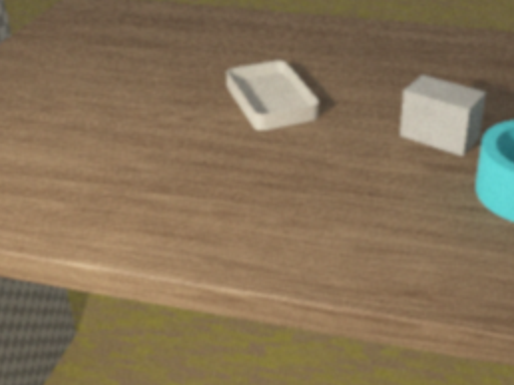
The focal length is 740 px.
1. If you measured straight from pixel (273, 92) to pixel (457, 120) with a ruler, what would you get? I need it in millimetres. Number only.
220
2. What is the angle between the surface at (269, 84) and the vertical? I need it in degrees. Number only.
89
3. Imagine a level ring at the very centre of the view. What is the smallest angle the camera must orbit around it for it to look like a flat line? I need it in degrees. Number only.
36
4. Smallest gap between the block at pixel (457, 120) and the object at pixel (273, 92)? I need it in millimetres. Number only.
92
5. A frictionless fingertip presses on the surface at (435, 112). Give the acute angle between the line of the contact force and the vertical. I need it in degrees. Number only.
89
